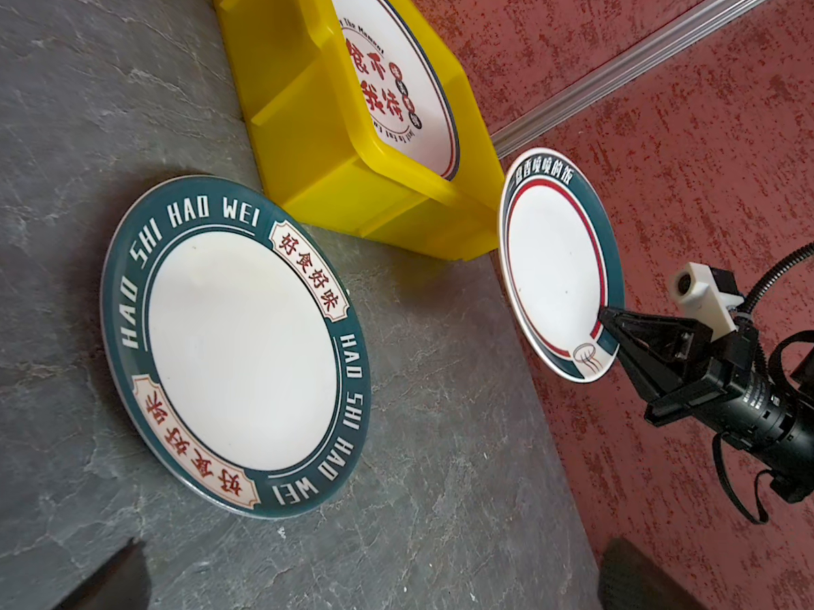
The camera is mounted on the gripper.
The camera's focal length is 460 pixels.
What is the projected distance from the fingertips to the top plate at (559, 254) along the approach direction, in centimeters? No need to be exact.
31 centimeters.
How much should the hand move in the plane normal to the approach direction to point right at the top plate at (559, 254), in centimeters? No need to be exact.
Right: 16 centimeters / down: 5 centimeters.
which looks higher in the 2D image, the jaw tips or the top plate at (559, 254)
The top plate at (559, 254).
